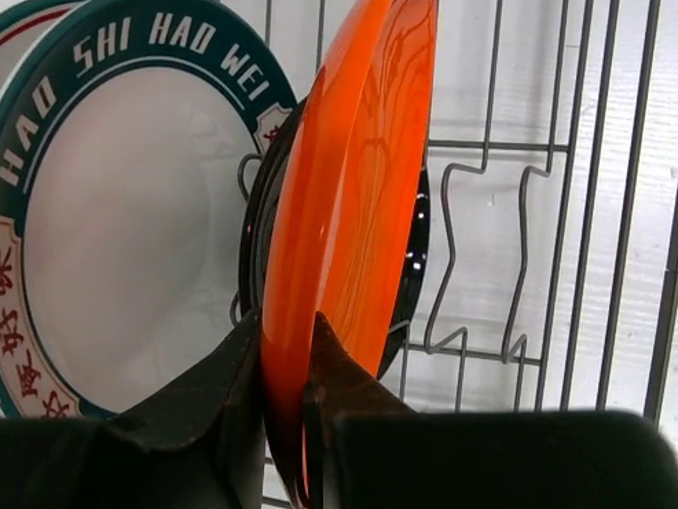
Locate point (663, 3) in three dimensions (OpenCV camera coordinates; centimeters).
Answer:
(16.0, -12.4, 27.6)

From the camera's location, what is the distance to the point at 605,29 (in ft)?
0.927

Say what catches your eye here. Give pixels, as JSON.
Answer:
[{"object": "black plate", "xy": [416, 248]}, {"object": "orange plate", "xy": [356, 172]}]

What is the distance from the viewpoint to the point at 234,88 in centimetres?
25.0

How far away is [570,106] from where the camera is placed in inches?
11.38

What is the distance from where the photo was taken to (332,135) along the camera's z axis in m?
0.093

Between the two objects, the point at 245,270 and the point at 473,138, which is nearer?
the point at 245,270

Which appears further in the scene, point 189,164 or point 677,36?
point 677,36

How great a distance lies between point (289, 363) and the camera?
101 mm

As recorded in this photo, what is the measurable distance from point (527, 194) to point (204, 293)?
0.588 ft

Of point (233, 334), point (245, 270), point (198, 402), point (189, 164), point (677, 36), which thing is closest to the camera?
point (198, 402)

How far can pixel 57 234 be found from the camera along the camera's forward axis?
17.8cm

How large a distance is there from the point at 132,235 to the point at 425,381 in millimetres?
188

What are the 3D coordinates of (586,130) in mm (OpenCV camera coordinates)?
(129, -65, 288)

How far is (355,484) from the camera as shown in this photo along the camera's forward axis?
0.103 ft

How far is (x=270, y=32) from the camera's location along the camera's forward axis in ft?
1.039

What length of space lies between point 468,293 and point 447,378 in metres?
0.051

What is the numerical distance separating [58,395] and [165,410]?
126 millimetres
